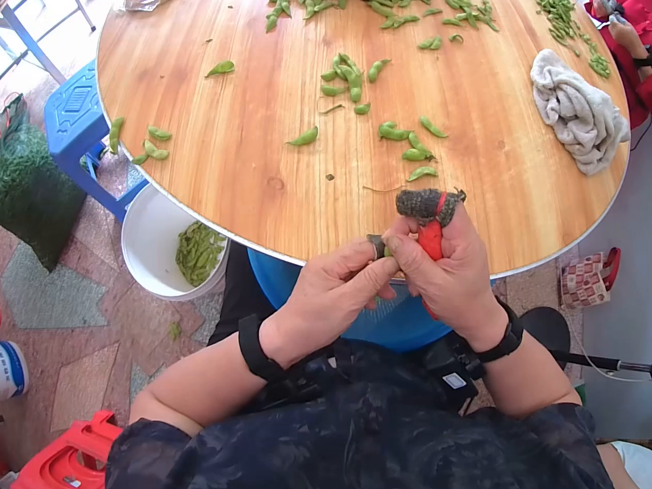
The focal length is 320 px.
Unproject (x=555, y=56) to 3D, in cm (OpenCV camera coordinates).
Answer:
(39.9, -32.5, 37.7)

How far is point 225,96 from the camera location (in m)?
0.355

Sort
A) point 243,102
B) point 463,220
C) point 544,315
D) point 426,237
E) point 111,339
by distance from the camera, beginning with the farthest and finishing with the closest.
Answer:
point 544,315, point 111,339, point 243,102, point 426,237, point 463,220

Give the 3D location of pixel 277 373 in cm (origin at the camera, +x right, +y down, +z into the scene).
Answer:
(-4.6, 12.0, 27.8)

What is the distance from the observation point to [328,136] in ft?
1.159

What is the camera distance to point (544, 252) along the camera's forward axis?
34.8 cm

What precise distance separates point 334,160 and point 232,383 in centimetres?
25.6

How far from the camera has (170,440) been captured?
0.700 feet

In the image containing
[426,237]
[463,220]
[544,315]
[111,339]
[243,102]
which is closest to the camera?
[463,220]

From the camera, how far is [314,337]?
257 millimetres

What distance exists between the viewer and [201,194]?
1.096 ft

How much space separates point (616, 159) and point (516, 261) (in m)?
0.346

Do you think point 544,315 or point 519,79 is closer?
point 519,79

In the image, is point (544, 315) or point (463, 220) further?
point (544, 315)

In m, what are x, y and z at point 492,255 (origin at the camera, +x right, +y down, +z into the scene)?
(0.196, 0.016, 0.340)

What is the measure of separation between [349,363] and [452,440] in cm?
16.5

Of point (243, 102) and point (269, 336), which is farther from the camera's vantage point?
point (243, 102)

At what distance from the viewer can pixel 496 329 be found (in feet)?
0.806

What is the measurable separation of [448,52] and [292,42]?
0.768 feet

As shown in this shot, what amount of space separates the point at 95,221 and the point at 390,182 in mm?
1229

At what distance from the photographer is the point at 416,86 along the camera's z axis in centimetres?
37.3

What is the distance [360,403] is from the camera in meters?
0.250

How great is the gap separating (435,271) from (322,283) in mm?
90
